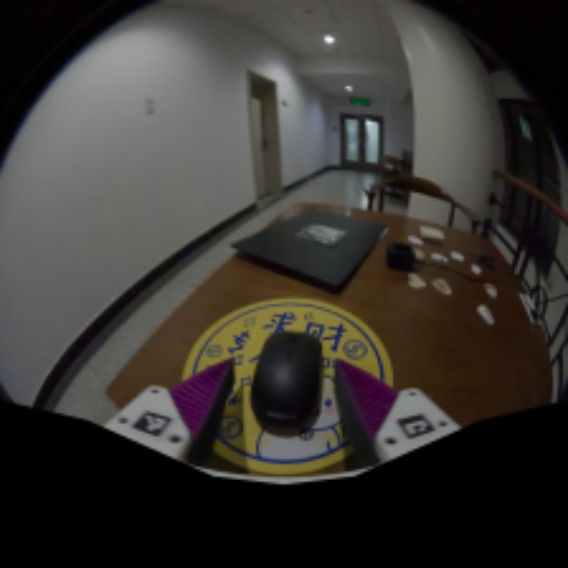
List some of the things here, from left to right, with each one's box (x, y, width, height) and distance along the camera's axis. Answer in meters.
1. round yellow mouse pad: [183, 299, 210, 175], 0.252 m
2. black laptop: [233, 210, 152, 79], 0.398 m
3. black computer mouse: [251, 332, 71, 104], 0.165 m
4. glass double door: [340, 114, 43, 58], 5.164 m
5. wooden chair: [365, 175, 117, 58], 1.052 m
6. black power adapter: [385, 243, 31, 28], 0.347 m
7. small white paper piece: [408, 274, 18, 15], 0.328 m
8. small white paper piece: [421, 226, 23, 15], 0.458 m

